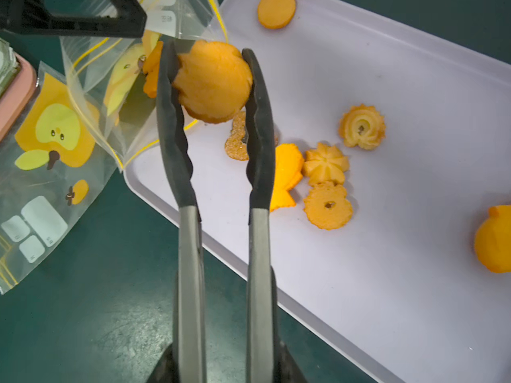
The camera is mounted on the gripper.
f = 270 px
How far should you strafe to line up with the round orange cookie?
Left: 0.5 cm.
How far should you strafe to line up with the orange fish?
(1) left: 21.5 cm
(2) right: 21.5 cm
2
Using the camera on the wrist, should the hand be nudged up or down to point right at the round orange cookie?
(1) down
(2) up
2
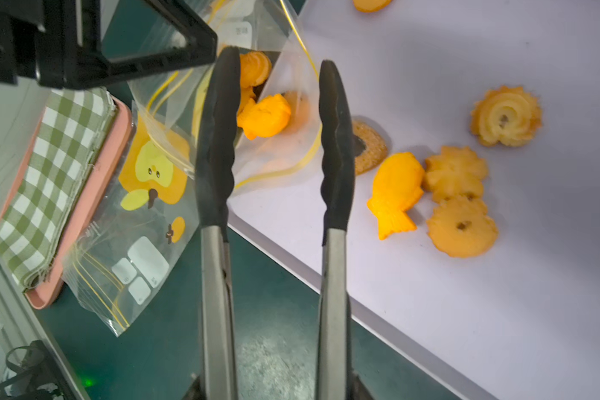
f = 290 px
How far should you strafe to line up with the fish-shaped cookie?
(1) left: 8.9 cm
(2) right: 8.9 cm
2
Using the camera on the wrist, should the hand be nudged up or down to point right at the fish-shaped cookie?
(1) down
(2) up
2
